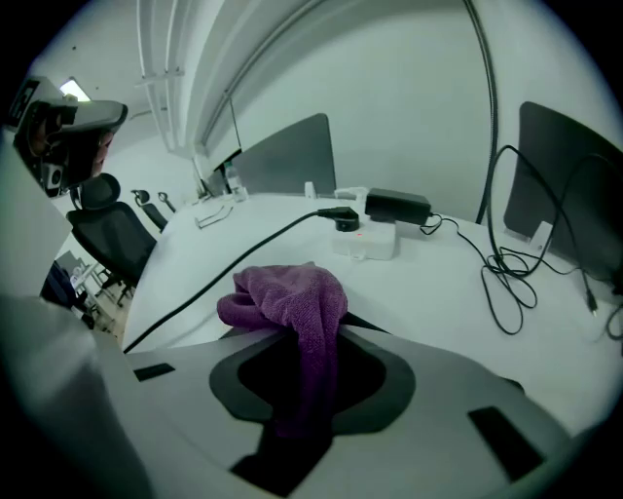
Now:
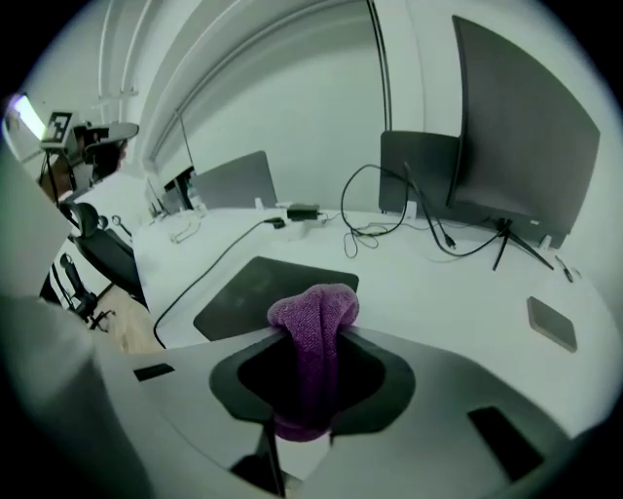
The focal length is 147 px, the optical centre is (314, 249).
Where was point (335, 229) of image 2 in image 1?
[453, 250]
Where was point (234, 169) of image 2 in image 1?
[282, 141]
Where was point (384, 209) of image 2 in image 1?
[508, 225]
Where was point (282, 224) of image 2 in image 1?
[355, 223]
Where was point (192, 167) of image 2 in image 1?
[240, 149]
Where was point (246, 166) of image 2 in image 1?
[301, 136]
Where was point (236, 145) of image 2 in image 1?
[288, 123]
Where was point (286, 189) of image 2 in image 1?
[346, 178]
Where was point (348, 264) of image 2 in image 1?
[501, 350]
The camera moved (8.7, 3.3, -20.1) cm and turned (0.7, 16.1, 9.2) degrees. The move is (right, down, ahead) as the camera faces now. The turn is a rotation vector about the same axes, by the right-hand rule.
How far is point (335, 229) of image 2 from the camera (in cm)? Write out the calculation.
Same point in image 1: (453, 250)
Lens distortion: too large to triangulate
Depth by eye ~ 42.9 cm
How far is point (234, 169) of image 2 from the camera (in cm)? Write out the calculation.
Same point in image 1: (282, 141)
Lens distortion: too large to triangulate
Depth by eye ~ 61.5 cm
